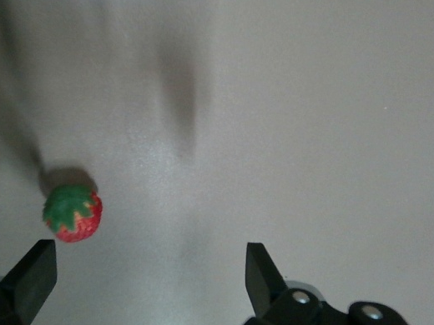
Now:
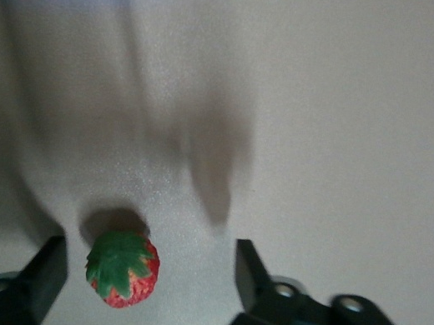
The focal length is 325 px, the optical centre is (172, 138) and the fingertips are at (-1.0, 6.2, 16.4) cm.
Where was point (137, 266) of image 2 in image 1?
[82, 208]
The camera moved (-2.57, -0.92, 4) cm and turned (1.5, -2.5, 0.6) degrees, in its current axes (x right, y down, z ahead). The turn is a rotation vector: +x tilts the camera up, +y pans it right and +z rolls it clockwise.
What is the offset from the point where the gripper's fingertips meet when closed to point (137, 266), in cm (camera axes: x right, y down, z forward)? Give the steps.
Match in image 1: (82, 208)
Lens distortion: small
Without the rotation = (82, 208) rotated by (-1.5, 2.5, -0.6) degrees = (97, 217)
Disparity in y = 217 - 266 = -49 px
Pixels from centre = 217 - 138 = 79 px
Depth = (focal length × move down - pixels from centre × move ahead) / disparity = (325 × (-0.92) - 79 × 4) / (-49) = (-299 - 316) / (-49) = -615 / (-49) = 12.6 cm
Right of the camera = (x - centre x) × depth / focal length = (137 - 172) × 12.6 / 325 = -1.4 cm
Down from the camera = (y - centre y) × depth / focal length = (266 - 138) × 12.6 / 325 = 5.0 cm
Offset = (right, down, depth) - fingertips = (-1.4, 5.0, 12.6) - (-1.0, 6.2, 16.4) = (-0.4, -1.2, -3.8) cm
Between the fingers? maybe
